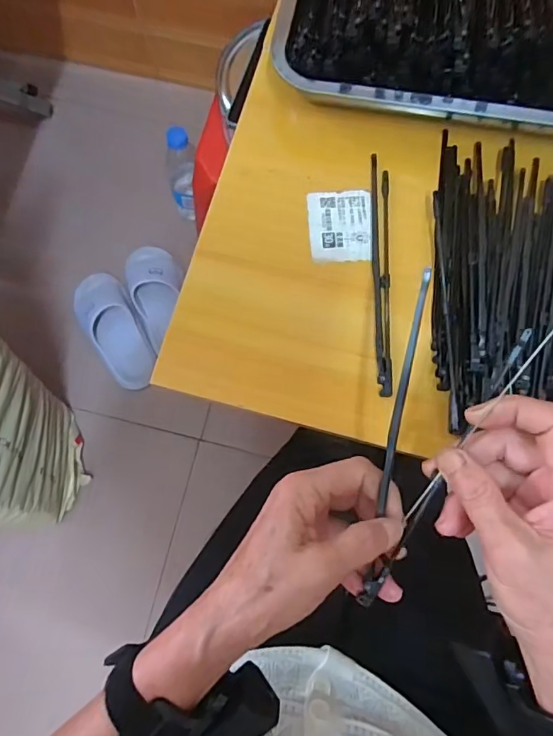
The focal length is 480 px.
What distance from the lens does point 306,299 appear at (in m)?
0.352

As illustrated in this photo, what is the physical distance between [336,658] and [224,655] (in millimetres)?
172

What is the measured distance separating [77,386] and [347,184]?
25.35 inches

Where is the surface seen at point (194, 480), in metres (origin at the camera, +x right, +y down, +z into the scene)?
(-0.141, 0.193, 0.819)

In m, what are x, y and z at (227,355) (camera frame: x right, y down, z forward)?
(-0.035, -0.009, 0.339)

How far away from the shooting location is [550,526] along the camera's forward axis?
8.81 inches

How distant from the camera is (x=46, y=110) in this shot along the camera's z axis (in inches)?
38.82

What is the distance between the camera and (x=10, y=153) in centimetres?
103.6

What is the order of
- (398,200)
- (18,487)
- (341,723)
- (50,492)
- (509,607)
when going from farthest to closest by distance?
(50,492) > (18,487) > (398,200) > (341,723) > (509,607)

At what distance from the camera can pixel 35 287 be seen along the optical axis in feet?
3.482

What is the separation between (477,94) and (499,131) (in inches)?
2.06

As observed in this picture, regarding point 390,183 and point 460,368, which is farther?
point 390,183

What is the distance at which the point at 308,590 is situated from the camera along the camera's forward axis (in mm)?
235

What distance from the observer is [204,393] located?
331 mm

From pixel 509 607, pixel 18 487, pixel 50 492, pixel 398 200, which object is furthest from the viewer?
pixel 50 492

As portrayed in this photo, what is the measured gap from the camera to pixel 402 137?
379 millimetres

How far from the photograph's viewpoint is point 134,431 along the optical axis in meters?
0.835

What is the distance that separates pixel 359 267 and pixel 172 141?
541 millimetres

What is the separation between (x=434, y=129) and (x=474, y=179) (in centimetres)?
5.5

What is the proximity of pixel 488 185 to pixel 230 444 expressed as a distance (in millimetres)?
601

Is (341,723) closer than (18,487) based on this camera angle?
Yes

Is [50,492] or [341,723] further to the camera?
[50,492]

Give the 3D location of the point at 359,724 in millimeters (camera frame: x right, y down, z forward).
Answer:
(55, 237, 317)
